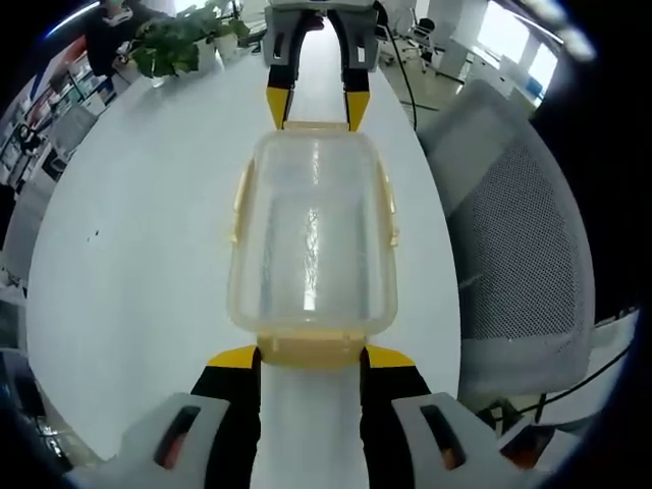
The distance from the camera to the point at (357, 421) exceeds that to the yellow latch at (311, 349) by 66 mm.
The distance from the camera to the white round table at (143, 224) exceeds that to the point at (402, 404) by 192 mm.
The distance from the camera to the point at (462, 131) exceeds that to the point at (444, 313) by 39 mm.
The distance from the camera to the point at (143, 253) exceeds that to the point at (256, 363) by 140 mm.
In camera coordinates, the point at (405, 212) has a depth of 262 mm.
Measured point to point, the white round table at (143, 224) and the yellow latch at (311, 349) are 313 mm apart.
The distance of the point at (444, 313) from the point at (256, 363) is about 218 mm.
